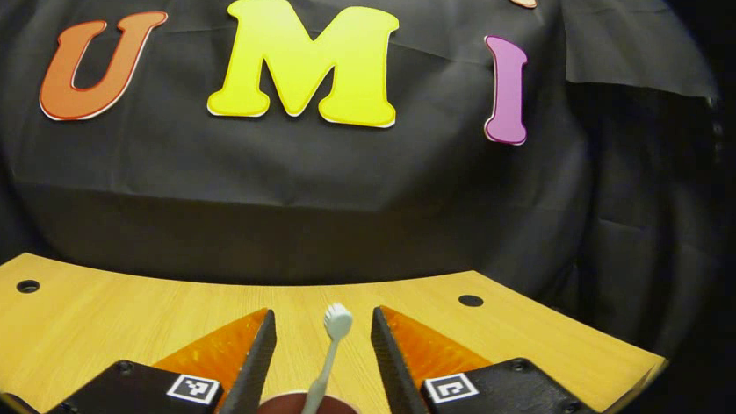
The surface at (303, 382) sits 23.4 cm from the camera.
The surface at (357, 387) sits 23.7 cm from the camera.
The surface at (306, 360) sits 27.2 cm from the camera.
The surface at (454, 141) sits 51.5 cm from the camera.
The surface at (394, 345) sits 10.2 cm from the camera.
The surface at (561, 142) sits 60.6 cm from the camera.
